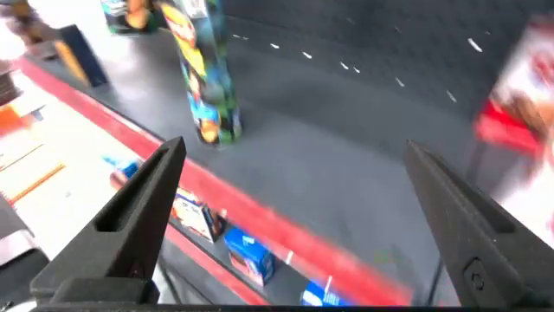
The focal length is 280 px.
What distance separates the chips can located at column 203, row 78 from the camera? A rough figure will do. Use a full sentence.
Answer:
The camera sees the chips can located at column 203, row 78 at a depth of 31cm.
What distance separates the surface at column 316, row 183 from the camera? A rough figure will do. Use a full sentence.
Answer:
The camera sees the surface at column 316, row 183 at a depth of 34cm.
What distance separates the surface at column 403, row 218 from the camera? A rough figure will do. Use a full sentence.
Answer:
The camera sees the surface at column 403, row 218 at a depth of 30cm.
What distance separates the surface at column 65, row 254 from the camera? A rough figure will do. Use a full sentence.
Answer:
The camera sees the surface at column 65, row 254 at a depth of 7cm.
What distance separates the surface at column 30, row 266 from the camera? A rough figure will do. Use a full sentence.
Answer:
The camera sees the surface at column 30, row 266 at a depth of 40cm.
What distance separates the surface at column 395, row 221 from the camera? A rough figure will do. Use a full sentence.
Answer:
The camera sees the surface at column 395, row 221 at a depth of 30cm.
